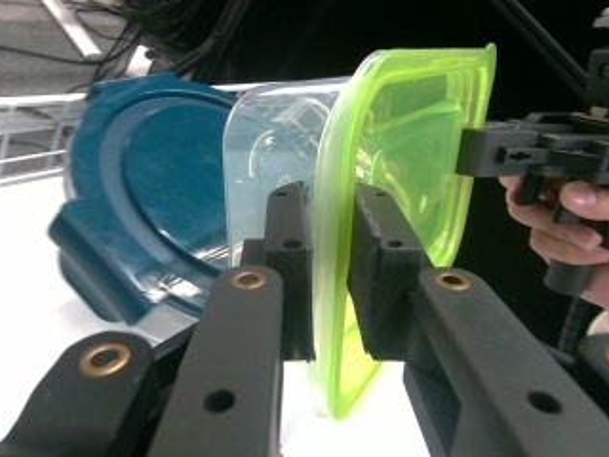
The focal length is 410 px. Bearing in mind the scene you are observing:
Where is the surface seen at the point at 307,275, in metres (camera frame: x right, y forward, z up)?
(0.001, 0.082, -0.009)

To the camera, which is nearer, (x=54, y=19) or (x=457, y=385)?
(x=457, y=385)

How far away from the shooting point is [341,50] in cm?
103.9

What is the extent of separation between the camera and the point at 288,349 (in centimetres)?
8.6

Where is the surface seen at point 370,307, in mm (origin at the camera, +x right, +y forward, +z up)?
(14, 85, -16)

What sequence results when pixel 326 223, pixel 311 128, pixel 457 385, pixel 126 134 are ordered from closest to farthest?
pixel 457 385 < pixel 326 223 < pixel 311 128 < pixel 126 134

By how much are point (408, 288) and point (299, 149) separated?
7.0cm

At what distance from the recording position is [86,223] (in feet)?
0.480

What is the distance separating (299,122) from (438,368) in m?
0.094

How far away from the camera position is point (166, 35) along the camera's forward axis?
4.373ft

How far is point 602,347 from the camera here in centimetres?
6.2

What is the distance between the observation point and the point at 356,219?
10.1 cm

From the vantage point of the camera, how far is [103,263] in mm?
145

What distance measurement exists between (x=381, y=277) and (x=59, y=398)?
0.057m

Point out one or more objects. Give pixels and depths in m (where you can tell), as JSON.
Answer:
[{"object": "dark blue lid", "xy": [136, 191], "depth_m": 0.165}, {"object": "clear tub", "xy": [271, 155]}]

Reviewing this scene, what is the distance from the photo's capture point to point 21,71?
4.096ft

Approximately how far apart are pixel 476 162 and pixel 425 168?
2.6 centimetres

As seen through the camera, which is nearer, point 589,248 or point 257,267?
point 257,267
